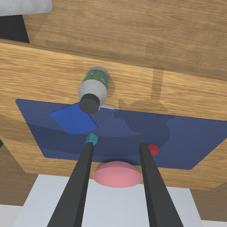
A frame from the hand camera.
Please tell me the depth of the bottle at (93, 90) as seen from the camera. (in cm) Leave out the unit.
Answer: 18.8
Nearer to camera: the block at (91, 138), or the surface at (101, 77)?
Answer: surface at (101, 77)
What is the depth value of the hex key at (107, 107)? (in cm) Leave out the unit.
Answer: 29.7
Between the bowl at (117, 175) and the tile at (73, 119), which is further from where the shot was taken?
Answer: bowl
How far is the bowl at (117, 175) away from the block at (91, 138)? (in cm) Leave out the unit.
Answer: 27.8
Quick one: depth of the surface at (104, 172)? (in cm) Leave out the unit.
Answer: 52.4
